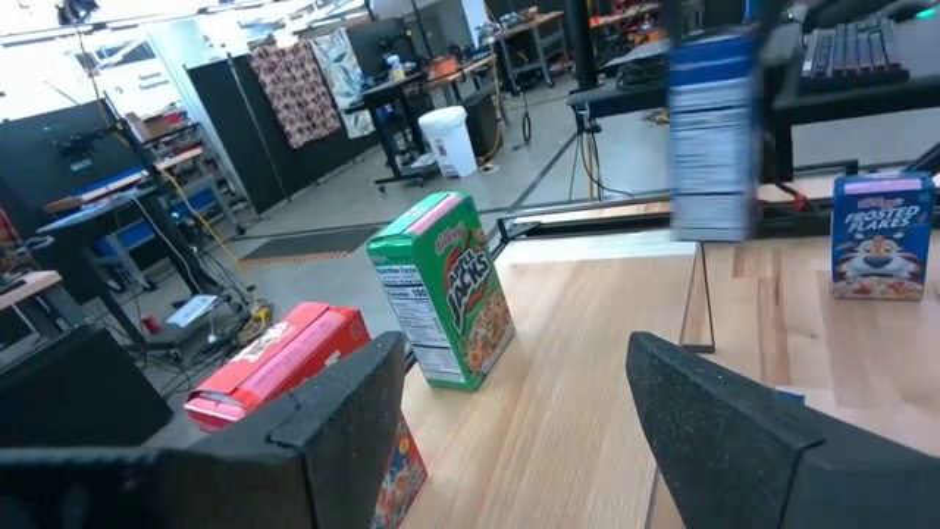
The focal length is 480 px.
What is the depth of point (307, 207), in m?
4.955
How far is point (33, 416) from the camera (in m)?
1.892
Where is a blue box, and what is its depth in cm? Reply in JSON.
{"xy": [883, 203], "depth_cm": 44.2}
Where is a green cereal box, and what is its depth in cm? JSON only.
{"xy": [429, 252], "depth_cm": 29.5}
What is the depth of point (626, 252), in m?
0.431
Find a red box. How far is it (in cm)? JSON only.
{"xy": [320, 331], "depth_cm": 21.5}
